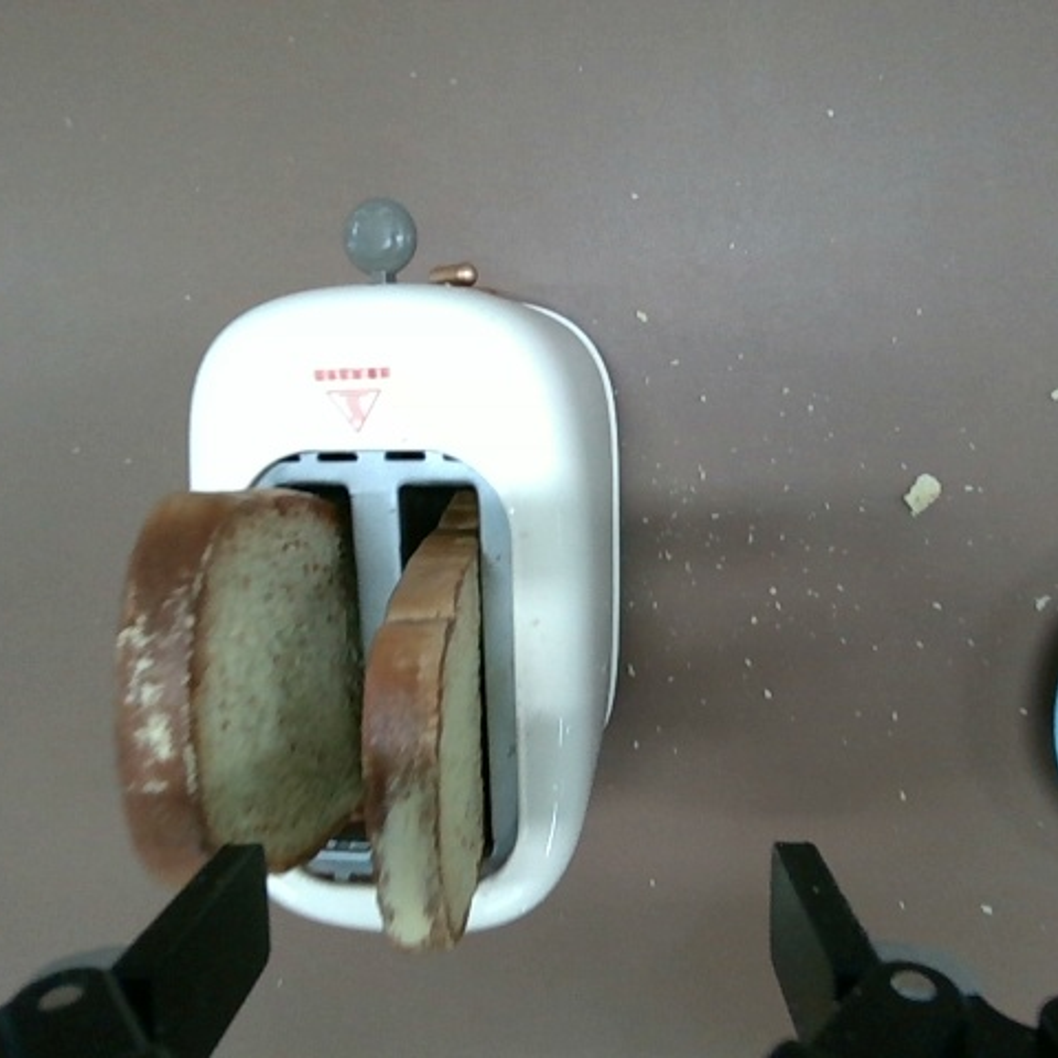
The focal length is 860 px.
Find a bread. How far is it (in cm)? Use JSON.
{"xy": [424, 805], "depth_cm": 20.8}
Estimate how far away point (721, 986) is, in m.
0.473
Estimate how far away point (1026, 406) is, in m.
0.398
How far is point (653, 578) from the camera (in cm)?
43.1
